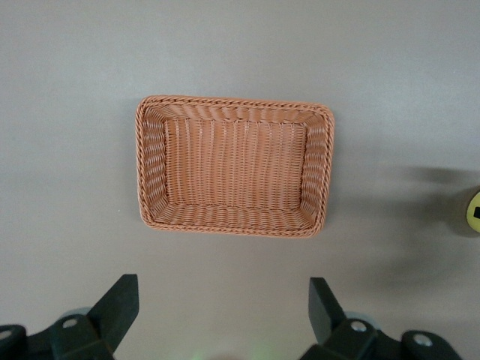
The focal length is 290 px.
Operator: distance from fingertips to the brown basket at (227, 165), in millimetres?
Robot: roughly 425 millimetres
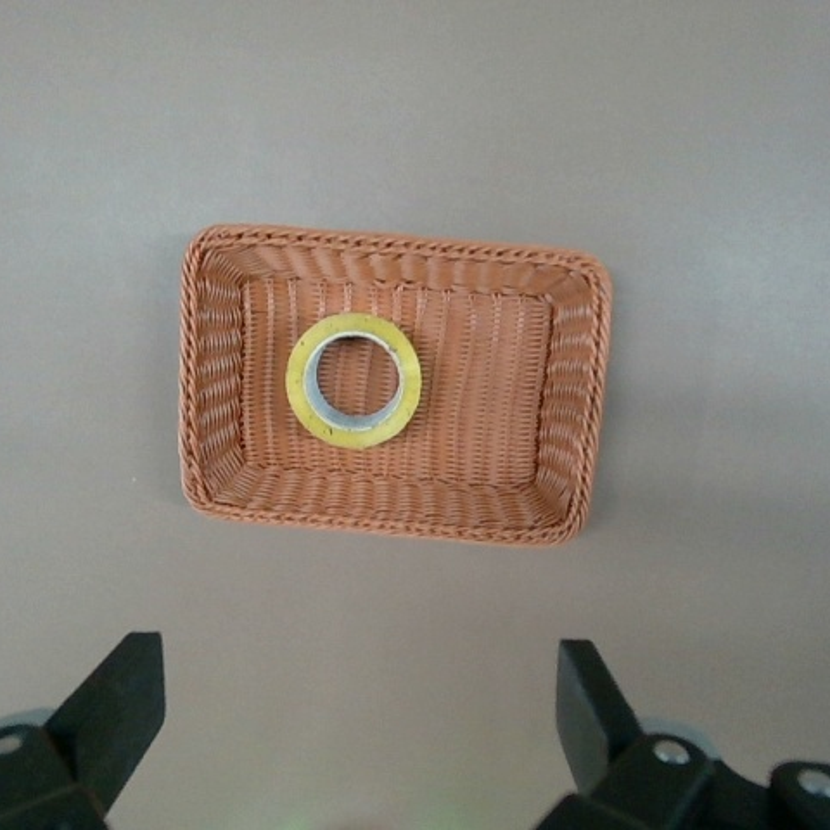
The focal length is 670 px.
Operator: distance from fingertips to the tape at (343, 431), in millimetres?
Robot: roughly 408 millimetres
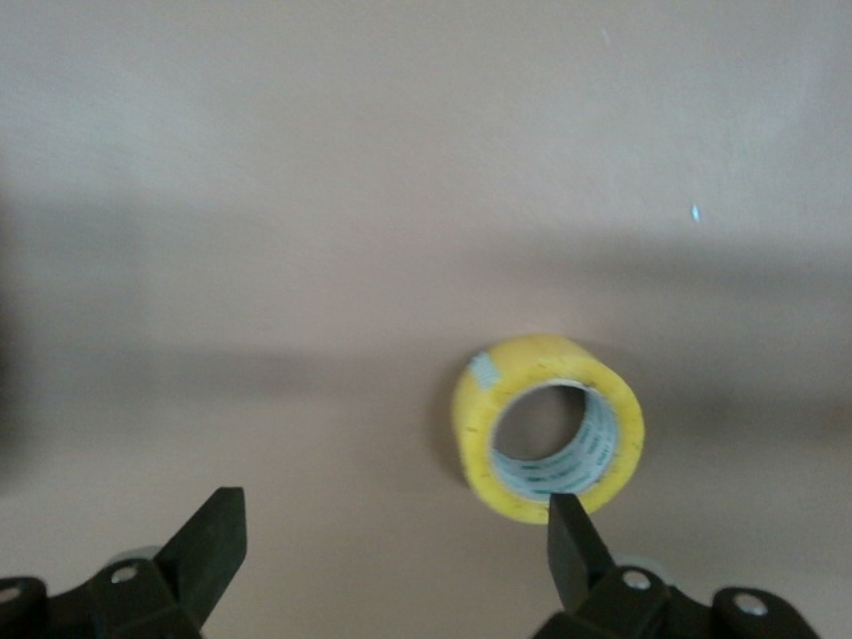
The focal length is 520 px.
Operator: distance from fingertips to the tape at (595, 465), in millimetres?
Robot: roughly 197 millimetres
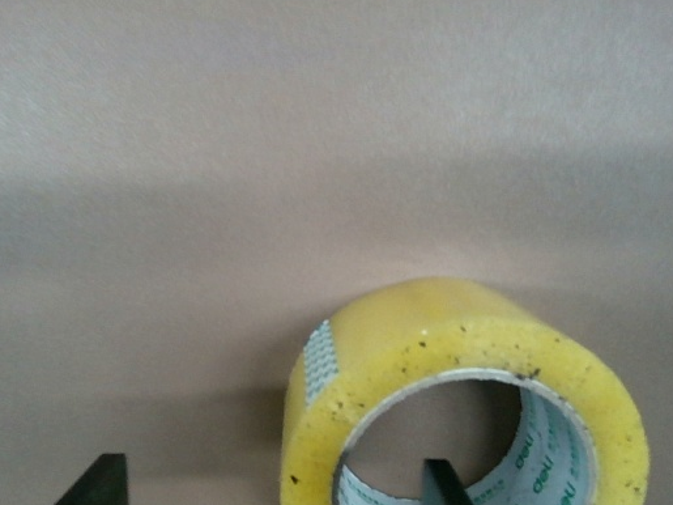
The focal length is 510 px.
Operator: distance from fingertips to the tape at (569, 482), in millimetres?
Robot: roughly 93 millimetres
